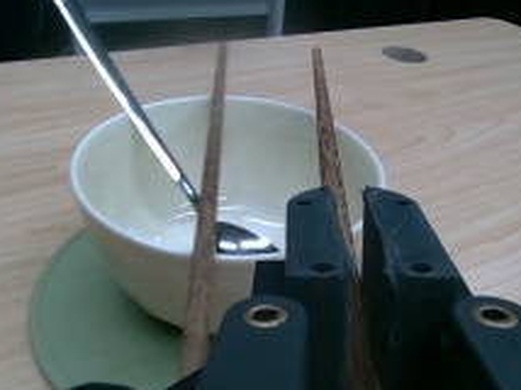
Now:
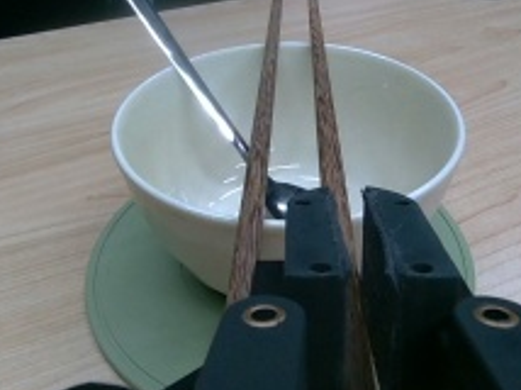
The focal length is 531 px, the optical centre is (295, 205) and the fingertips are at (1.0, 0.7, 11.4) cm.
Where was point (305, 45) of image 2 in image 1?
[249, 99]
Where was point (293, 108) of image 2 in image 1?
[236, 157]
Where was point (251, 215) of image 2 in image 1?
[205, 249]
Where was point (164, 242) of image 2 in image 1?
[113, 273]
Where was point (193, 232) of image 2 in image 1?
[145, 264]
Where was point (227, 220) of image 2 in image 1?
[181, 253]
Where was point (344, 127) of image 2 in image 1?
[282, 177]
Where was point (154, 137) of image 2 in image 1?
[107, 175]
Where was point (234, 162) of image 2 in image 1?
[179, 202]
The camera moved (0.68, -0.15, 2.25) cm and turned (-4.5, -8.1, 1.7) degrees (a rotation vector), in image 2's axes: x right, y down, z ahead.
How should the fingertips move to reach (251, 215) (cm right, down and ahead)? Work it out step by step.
Match in image 1: (205, 249)
Lens distortion: small
With the camera's turn undone = (205, 249) rotated by (4.5, 8.1, -1.7) degrees = (282, 208)
Disparity in x = 282 − 251 = 31 px
Pixels from centre = 282 − 295 = -13 px
Depth = (focal length × move right − pixels from centre × move ahead) / disparity = (531 × 0.68 − (-13) × 2.25) / 31 = (361.08 − (-29.25)) / 31 = 390.33 / 31 = 12.6 cm
Right of the camera = (x − centre x) × depth / focal length = (251 − 295) × 12.6 / 531 = -1.0 cm
Down from the camera = (y − centre y) × depth / focal length = (215 − 205) × 12.6 / 531 = 0.2 cm
Offset = (right, down, depth) − fingertips = (-1.0, 0.2, 12.6) − (1.0, 0.7, 11.4) = (-2.0, -0.5, 1.2) cm
Would closing now pinch that exact spot? maybe
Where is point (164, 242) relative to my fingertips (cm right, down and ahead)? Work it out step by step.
Match in image 1: (113, 273)
Lens distortion: small
With the camera's turn undone = (113, 273) rotated by (4.5, 8.1, -1.7) degrees = (196, 233)
Disparity in x = 196 − 164 = 32 px
Pixels from centre = 196 − 295 = -99 px
Depth = (focal length × move right − pixels from centre × move ahead) / disparity = (531 × 0.68 − (-99) × 2.25) / 32 = (361.08 − (-222.75)) / 32 = 583.83 / 32 = 18.2 cm
Right of the camera = (x − centre x) × depth / focal length = (164 − 295) × 18.2 / 531 = -4.5 cm
Down from the camera = (y − centre y) × depth / focal length = (242 − 205) × 18.2 / 531 = 1.3 cm
Offset = (right, down, depth) − fingertips = (-4.5, 1.3, 18.2) − (1.0, 0.7, 11.4) = (-5.5, 0.6, 6.8) cm
Would closing now pinch that exact spot? no
